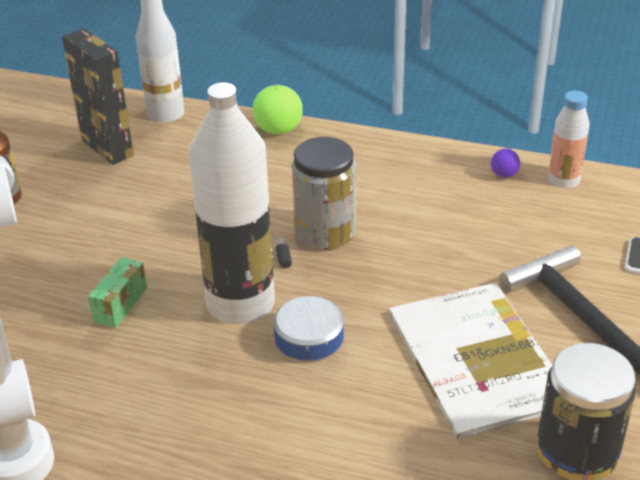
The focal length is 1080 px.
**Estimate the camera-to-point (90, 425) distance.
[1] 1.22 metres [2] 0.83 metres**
[1] 1.22 metres

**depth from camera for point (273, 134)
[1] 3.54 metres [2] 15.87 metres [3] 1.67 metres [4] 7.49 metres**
[3] 1.67 metres

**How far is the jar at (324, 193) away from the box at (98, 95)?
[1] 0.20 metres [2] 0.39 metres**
[2] 0.39 metres

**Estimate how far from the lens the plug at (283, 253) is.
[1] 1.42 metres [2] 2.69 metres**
[1] 1.42 metres

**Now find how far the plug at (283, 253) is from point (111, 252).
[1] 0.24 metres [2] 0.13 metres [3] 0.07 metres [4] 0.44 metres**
[1] 0.24 metres

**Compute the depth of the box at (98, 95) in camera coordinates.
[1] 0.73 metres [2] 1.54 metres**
[2] 1.54 metres

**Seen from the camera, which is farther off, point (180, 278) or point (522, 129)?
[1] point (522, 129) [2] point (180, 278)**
[1] point (522, 129)

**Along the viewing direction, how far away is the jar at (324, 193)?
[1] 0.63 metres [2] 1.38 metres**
[2] 1.38 metres

